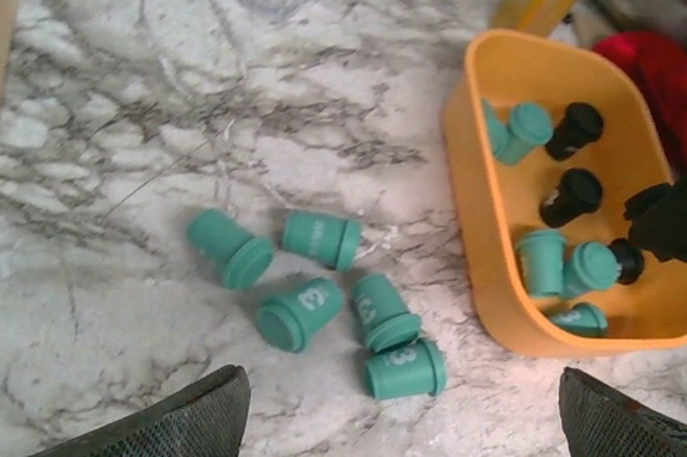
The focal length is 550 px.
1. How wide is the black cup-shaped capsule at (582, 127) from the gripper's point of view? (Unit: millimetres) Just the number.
28
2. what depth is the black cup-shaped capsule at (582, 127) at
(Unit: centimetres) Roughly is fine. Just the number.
43
